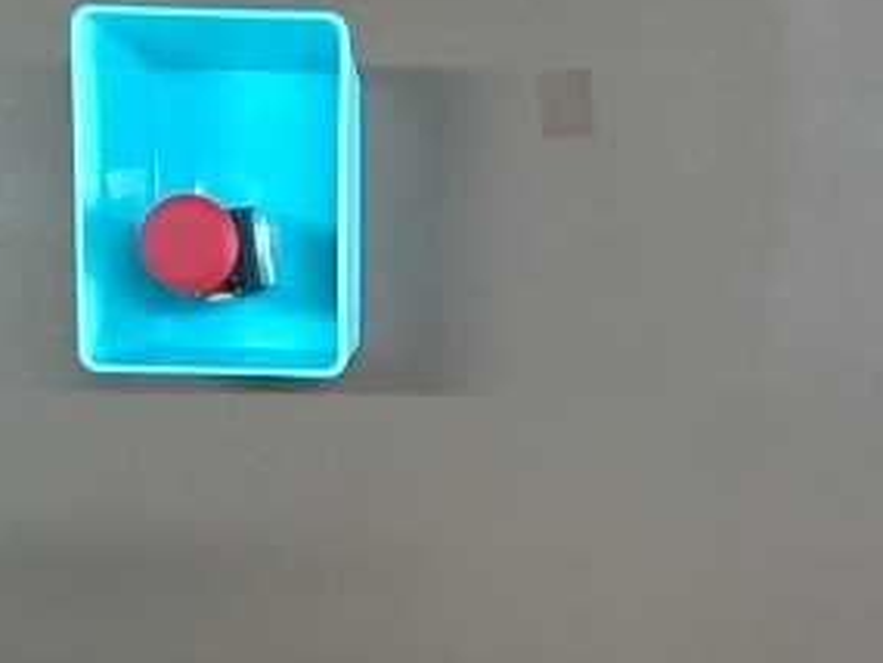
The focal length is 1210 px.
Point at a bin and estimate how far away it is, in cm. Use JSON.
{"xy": [298, 72], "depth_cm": 53.8}
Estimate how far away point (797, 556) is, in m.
0.574
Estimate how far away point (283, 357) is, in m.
0.532
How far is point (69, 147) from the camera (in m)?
0.541
